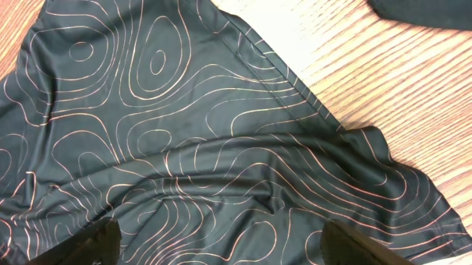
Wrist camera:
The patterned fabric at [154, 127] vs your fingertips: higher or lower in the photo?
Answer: Higher.
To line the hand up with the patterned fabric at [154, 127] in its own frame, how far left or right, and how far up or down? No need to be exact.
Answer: 7 centimetres to the left, 3 centimetres down.
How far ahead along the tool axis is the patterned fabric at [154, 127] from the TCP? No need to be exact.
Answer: 18 centimetres.
